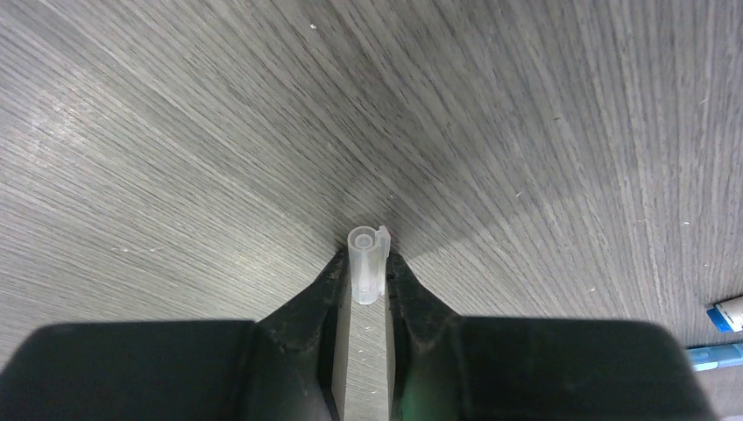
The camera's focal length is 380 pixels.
Along the approach axis only, how far from the fingertips to the blue cap near (716, 316)? Give it in metres.
0.007 m.
Which way to the blue cap near (716, 316) from the tool tip, left or right?
1. right 2. left
1.
depth from camera for the small translucent pen cap near (367, 240)
1. 0.034 m 2. 0.134 m 3. 0.068 m 4. 0.017 m
2.
